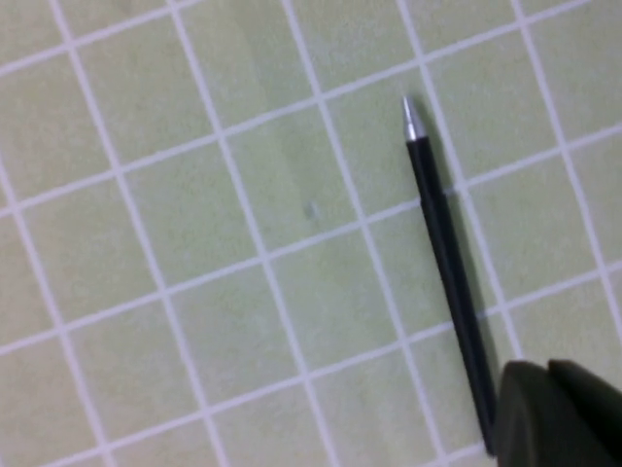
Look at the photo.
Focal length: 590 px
Operator: So how far is pixel column 90, row 351 from the pen at column 446, row 257 in centimetres? Reply in plain English.
Robot: Pixel column 90, row 351 and the pen at column 446, row 257 sit about 13.6 centimetres from each other.
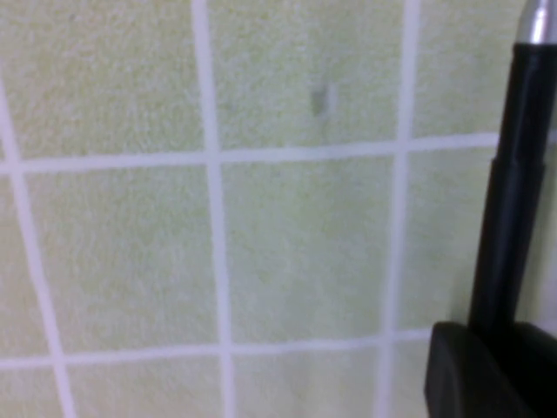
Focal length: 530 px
Operator: So how far is pixel column 40, row 126 from pixel column 377, row 34 in centimetres? Reply in plain English.
Robot: Pixel column 40, row 126 and pixel column 377, row 34 sit about 7.1 centimetres from each other.
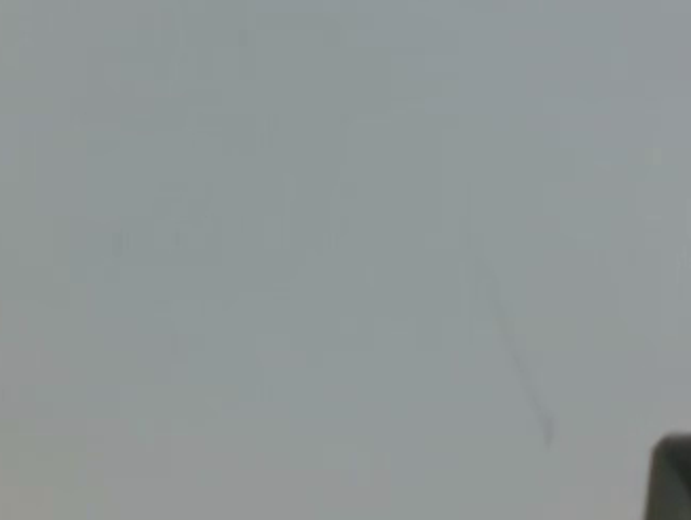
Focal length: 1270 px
Operator: So how far is pixel column 229, row 506 from pixel column 201, row 360 in centimetres? Reply in plain English.
Robot: Pixel column 229, row 506 and pixel column 201, row 360 sit about 8.6 centimetres from each other.
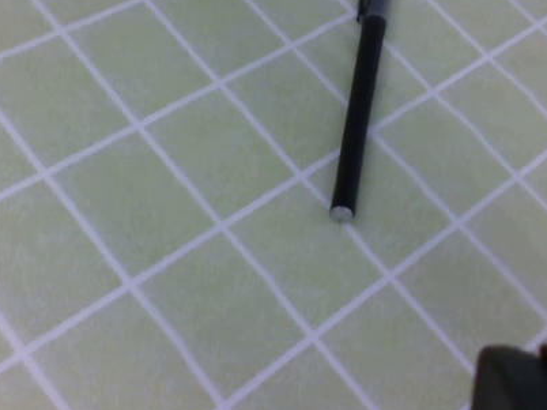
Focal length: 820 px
Operator: So how far is pixel column 22, row 97 from the pen at column 358, row 100 in centimetres? Reply in plain English.
Robot: Pixel column 22, row 97 and the pen at column 358, row 100 sit about 13.4 centimetres from each other.
